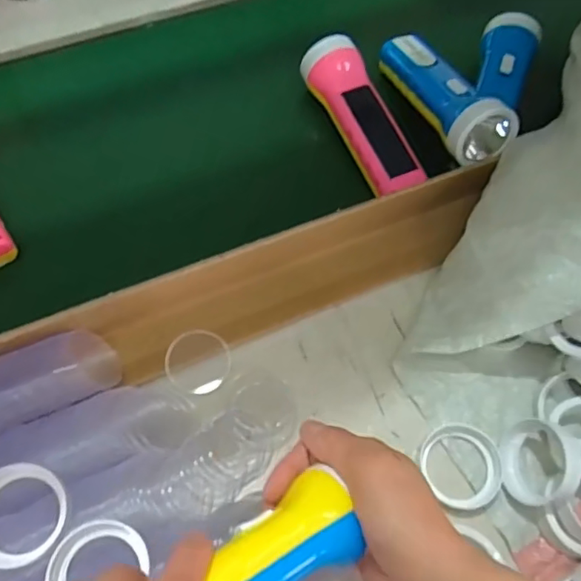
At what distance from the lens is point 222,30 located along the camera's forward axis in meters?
0.585

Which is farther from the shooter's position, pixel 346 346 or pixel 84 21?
pixel 84 21

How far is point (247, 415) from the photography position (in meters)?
0.394

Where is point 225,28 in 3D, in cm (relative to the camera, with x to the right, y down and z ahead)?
(-6.6, -26.7, 58.4)

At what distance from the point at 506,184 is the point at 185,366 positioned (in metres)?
0.256

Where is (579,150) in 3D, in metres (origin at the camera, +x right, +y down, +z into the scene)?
(0.186, -0.090, 0.371)

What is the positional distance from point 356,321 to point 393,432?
0.274 feet

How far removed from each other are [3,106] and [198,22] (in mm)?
208

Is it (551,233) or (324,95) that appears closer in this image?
(551,233)

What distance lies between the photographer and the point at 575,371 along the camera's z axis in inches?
15.22

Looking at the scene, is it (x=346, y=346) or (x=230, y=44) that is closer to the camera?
(x=346, y=346)

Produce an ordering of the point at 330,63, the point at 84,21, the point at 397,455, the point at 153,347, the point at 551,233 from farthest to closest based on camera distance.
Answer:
the point at 84,21 → the point at 330,63 → the point at 153,347 → the point at 551,233 → the point at 397,455

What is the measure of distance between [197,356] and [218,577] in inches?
6.82

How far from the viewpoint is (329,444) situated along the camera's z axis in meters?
0.306

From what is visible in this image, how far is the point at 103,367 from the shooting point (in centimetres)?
38.7

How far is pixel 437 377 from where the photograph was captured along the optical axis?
41.3 centimetres

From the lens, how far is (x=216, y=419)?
1.275 feet

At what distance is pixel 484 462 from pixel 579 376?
8.6 centimetres

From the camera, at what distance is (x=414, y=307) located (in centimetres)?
43.6

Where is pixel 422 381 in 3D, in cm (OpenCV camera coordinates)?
(9.5, 6.5, 41.1)

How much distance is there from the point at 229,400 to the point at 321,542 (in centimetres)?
13.3

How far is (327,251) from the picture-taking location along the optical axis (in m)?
0.430

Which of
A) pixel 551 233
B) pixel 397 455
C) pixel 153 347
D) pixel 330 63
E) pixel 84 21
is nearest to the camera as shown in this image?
pixel 397 455
